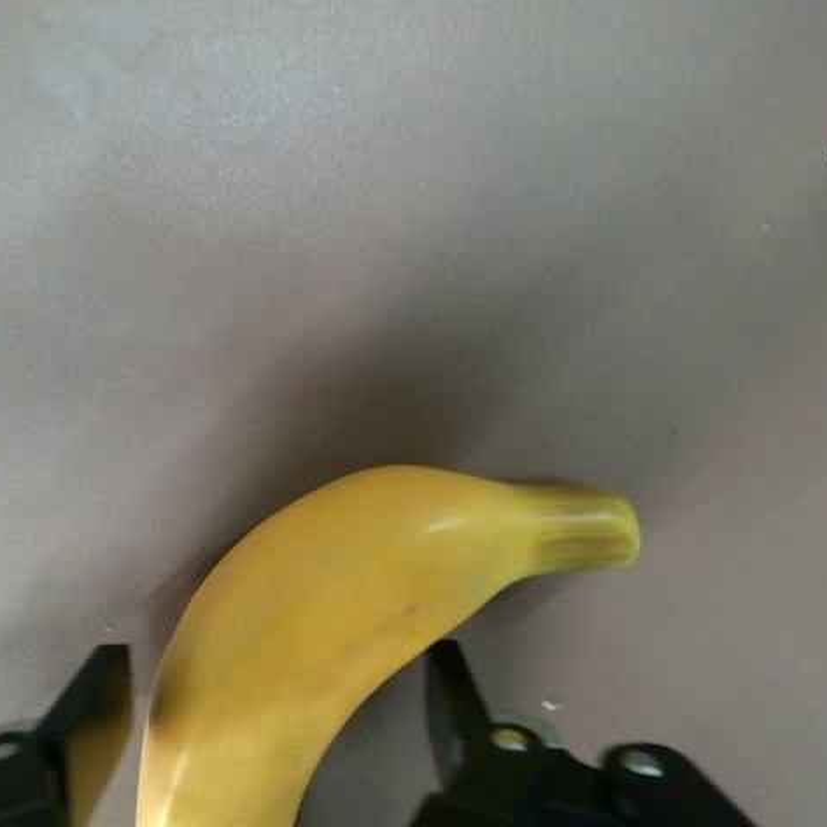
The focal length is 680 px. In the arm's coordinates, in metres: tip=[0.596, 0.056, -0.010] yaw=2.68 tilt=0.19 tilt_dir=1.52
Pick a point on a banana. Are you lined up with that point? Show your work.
Banana: at (349, 580)
Going straight down, the gripper lands at: (279, 670)
Gap right in the image ≈ 0.014 m
Gap up in the image ≈ 0.042 m
Image right, in the arm's axes = (cos(yaw), sin(yaw)) = (cos(2.68), sin(2.68)) = (-0.895, 0.445)
Image up, in the arm's axes = (-sin(yaw), cos(yaw)) = (-0.445, -0.895)
Move = gap right × image right + gap up × image up = 0.014 × (-0.895, 0.445) + 0.042 × (-0.445, -0.895) = (-0.031, -0.031) m
Goal = tip + move = (0.596, 0.056) + (-0.031, -0.031) = (0.565, 0.025) m
Distance to move = √((-0.031)² + (-0.031)²) = 0.044 m
Lined up (within 0.02 m)? 0.044 ≥ 0.02, so no
